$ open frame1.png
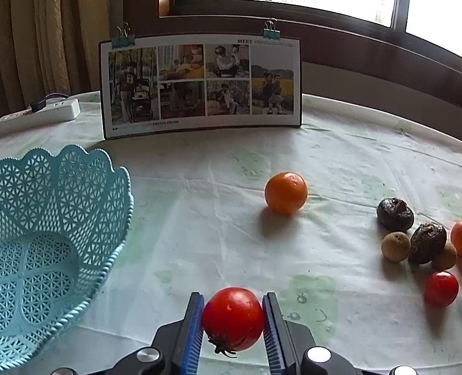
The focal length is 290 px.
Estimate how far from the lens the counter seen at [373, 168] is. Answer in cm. approximately 34.6 cm
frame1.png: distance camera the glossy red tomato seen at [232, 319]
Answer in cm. approximately 9.9 cm
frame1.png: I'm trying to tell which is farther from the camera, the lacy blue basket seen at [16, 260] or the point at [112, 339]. the lacy blue basket seen at [16, 260]
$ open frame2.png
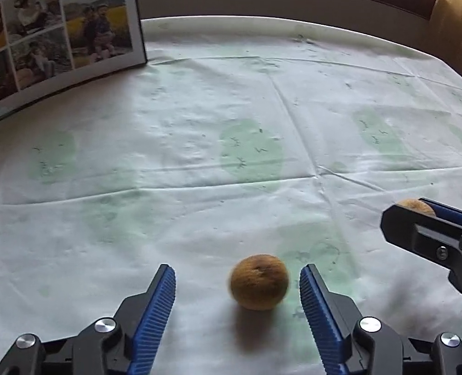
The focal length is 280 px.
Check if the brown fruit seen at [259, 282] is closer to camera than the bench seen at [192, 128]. yep
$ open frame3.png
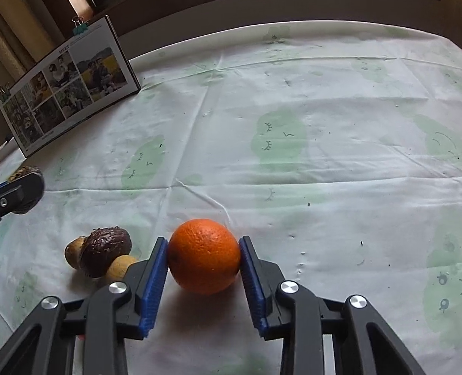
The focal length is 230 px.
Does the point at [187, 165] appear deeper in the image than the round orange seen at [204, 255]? yep
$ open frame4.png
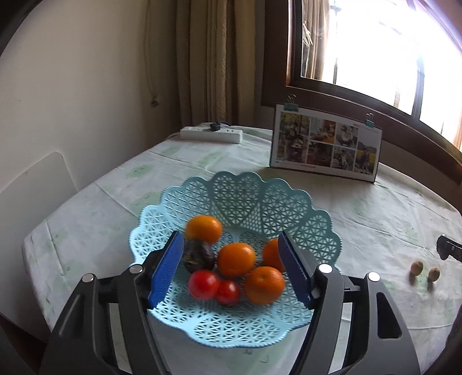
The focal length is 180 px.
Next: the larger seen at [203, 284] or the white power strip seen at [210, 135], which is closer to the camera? the larger
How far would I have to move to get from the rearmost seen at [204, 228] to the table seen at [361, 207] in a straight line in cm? approximately 29.9 cm
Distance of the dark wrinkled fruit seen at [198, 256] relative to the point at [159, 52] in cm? approximately 85.9 cm
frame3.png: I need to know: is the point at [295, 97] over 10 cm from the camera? yep
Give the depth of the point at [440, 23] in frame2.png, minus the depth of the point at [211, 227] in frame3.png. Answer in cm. 47.0 cm
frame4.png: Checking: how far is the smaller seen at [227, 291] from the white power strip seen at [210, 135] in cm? approximately 43.5 cm
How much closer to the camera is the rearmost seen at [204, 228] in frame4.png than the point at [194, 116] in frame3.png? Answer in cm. 3.2 cm
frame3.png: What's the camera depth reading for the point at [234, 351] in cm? approximately 9.8 cm
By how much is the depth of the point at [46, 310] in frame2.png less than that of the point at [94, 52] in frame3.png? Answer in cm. 16.0 cm
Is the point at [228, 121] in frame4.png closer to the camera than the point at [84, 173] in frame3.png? nope
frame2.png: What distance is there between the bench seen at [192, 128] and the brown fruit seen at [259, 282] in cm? approximately 13.5 cm
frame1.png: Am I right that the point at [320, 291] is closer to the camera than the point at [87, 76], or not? yep
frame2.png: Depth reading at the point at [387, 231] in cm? approximately 11.5 cm
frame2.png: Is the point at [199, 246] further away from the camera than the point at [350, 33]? nope
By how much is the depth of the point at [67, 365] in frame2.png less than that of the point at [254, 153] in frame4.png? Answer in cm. 39.0 cm
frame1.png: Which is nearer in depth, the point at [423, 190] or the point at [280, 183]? the point at [280, 183]
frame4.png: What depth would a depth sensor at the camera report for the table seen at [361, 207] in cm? approximately 27.8 cm
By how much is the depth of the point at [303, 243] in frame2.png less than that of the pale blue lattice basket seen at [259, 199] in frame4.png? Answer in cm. 9.9 cm
